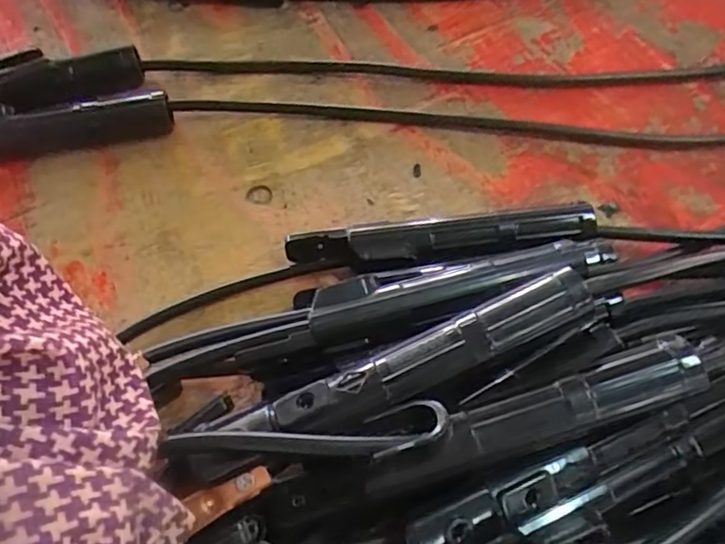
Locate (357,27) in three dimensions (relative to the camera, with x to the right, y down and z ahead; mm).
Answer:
(-5, -211, 517)

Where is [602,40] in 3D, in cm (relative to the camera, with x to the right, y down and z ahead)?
(19.6, -19.0, 49.6)

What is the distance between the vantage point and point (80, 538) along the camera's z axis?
18.8cm

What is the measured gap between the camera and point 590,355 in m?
0.28

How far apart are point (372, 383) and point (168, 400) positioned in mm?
148

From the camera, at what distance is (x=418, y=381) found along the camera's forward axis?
0.874 feet

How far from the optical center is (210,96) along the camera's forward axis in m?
0.47

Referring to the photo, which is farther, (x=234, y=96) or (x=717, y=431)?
(x=234, y=96)

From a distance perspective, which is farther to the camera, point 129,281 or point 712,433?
point 129,281

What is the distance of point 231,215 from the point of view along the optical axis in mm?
416

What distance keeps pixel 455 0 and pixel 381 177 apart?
21.4cm

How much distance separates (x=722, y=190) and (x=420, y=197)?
0.679ft

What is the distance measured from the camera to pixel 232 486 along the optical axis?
26.3cm

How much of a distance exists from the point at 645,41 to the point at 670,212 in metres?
0.17

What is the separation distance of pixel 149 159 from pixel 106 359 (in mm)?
237

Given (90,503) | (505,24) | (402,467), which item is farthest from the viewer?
(505,24)

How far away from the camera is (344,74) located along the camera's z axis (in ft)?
1.57

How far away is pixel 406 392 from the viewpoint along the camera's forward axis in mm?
265

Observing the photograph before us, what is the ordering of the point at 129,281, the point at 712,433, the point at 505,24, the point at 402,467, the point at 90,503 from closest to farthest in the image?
the point at 90,503, the point at 402,467, the point at 712,433, the point at 129,281, the point at 505,24

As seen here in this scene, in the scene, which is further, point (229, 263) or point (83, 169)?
point (83, 169)

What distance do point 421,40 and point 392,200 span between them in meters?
0.17

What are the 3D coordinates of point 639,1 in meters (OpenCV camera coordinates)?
(0.234, -0.229, 0.514)

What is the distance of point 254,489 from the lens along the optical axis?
26.6cm
